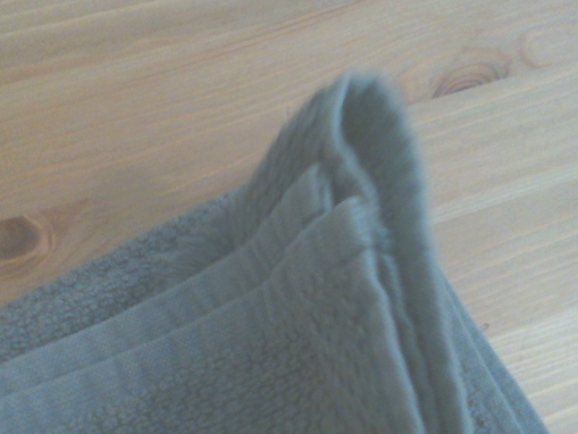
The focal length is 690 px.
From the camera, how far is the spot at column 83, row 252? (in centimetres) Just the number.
23.7

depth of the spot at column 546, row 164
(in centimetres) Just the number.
27.5

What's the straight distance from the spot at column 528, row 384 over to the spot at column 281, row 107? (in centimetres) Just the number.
13.7

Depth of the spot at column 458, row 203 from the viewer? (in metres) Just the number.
0.265

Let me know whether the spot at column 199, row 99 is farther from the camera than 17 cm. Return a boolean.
True

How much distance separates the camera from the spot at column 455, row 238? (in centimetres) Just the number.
26.1

